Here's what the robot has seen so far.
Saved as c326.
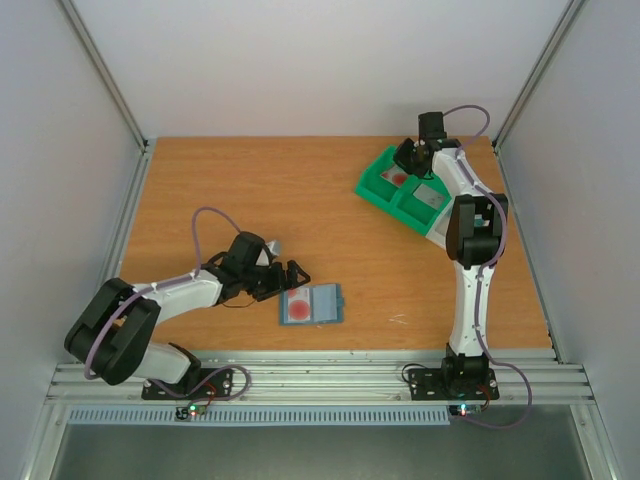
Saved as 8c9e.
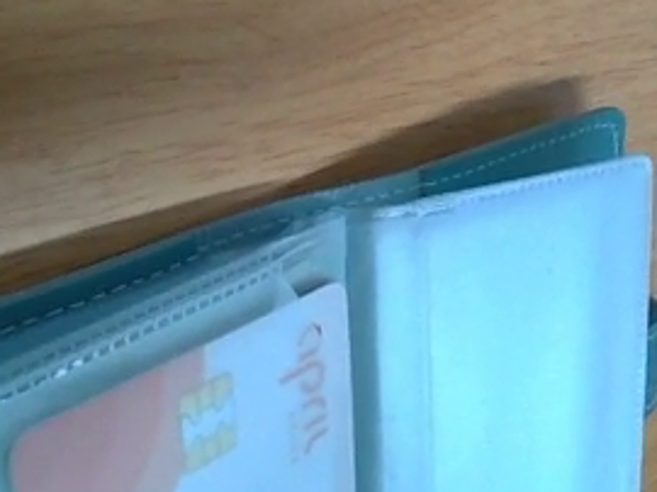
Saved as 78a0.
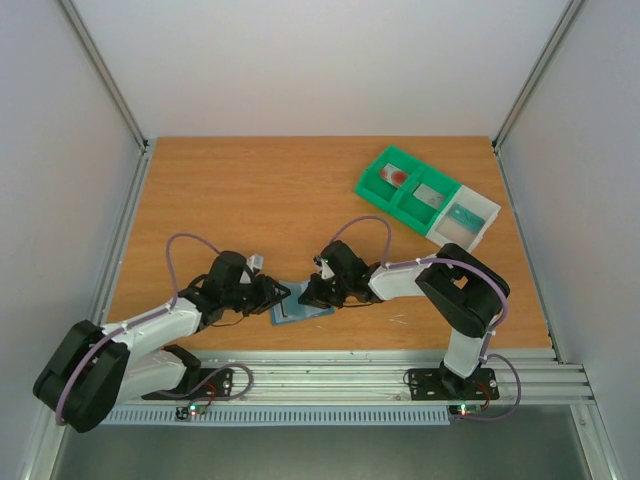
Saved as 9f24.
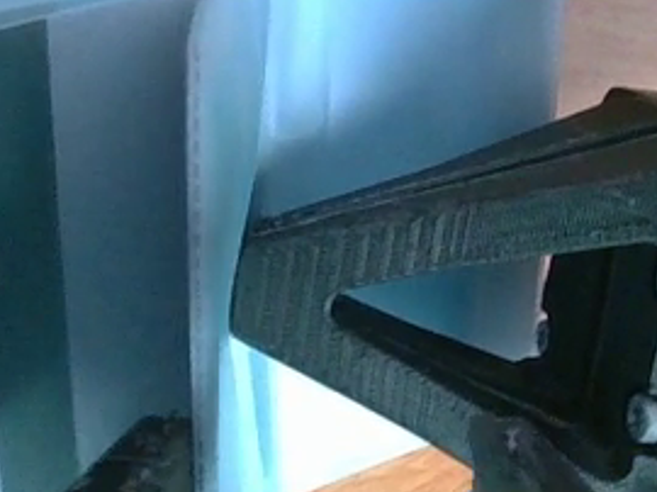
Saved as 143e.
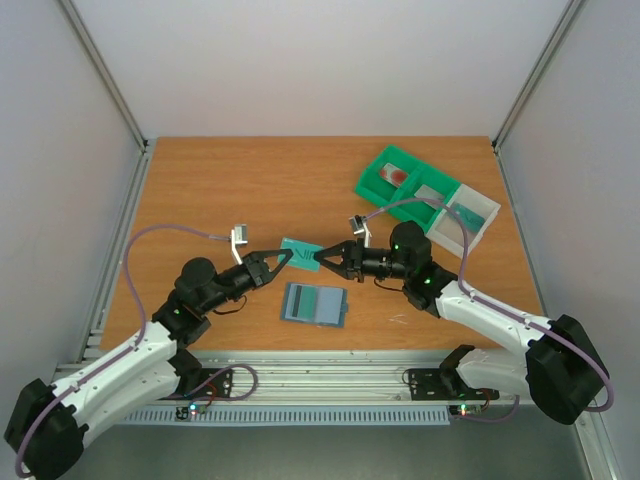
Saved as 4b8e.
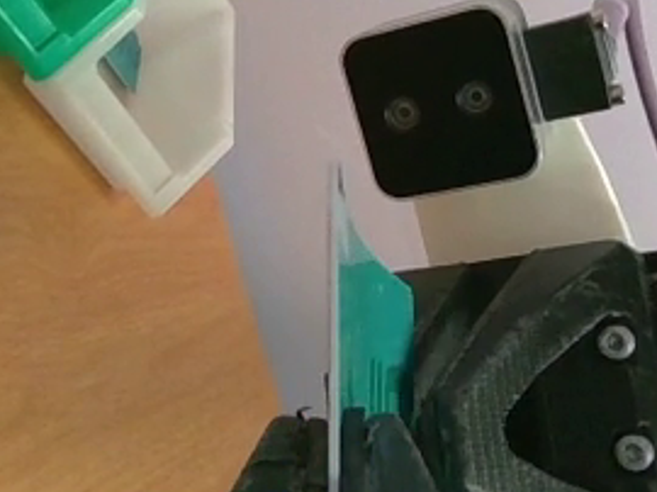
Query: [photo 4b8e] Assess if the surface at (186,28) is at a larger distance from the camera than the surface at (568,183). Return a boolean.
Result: true
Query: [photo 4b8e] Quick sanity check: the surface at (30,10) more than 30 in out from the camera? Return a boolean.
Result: false
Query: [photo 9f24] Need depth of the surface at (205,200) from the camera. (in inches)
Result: 4.7 in
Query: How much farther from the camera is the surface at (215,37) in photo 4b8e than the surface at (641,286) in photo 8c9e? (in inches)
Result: 18.4 in
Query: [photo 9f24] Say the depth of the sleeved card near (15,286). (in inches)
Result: 4.6 in
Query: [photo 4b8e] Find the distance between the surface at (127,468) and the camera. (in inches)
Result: 20.6 in
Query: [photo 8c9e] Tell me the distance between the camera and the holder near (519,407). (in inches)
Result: 6.6 in
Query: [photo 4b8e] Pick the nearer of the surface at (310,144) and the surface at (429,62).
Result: the surface at (429,62)
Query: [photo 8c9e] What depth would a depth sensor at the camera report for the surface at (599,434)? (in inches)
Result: 7.2 in
